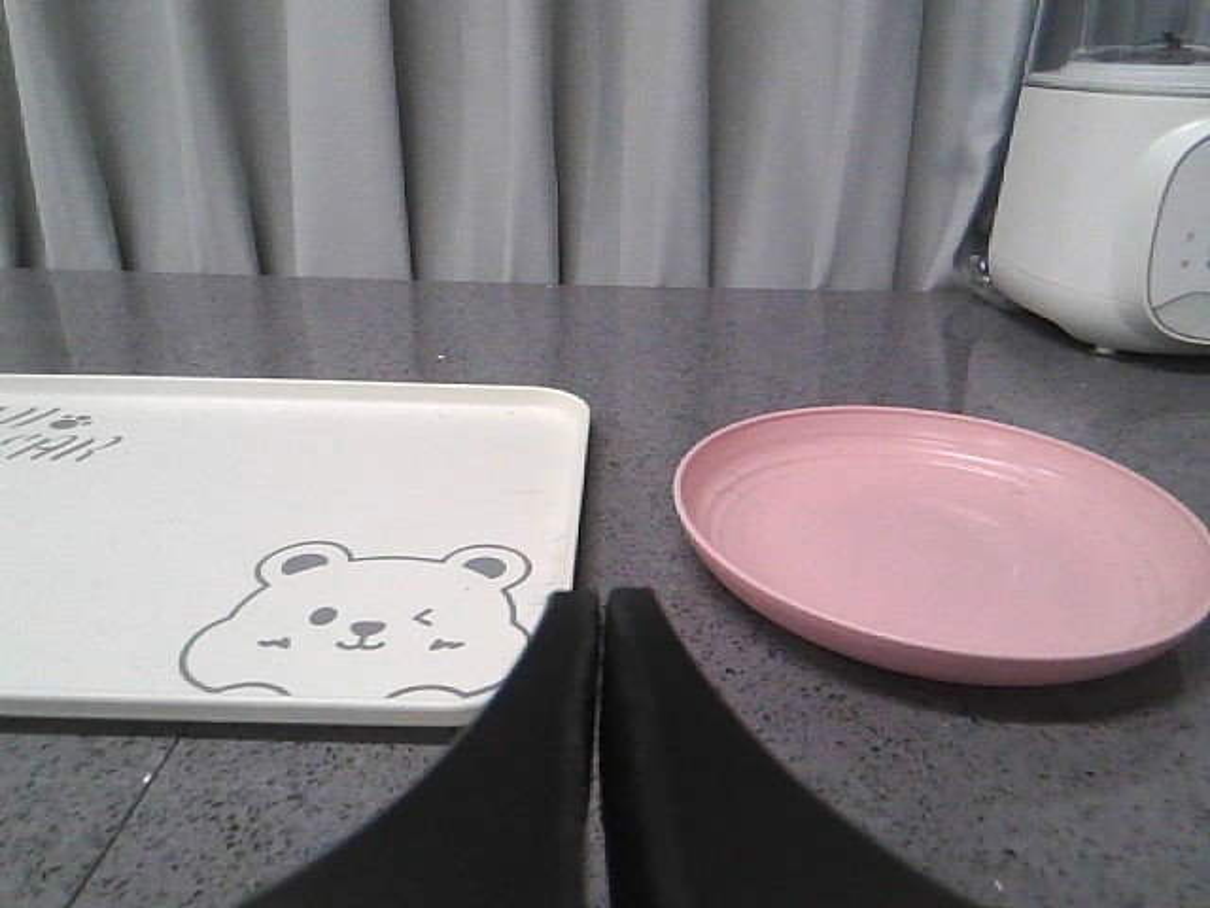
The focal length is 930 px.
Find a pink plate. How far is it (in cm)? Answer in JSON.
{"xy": [942, 547], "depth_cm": 37.6}
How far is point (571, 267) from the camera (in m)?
0.804
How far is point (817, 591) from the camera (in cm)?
34.5
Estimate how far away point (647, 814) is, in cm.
7.0
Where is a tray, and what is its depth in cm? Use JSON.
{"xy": [233, 549], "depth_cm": 37.3}
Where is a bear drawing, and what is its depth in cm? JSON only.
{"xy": [343, 625], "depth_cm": 32.5}
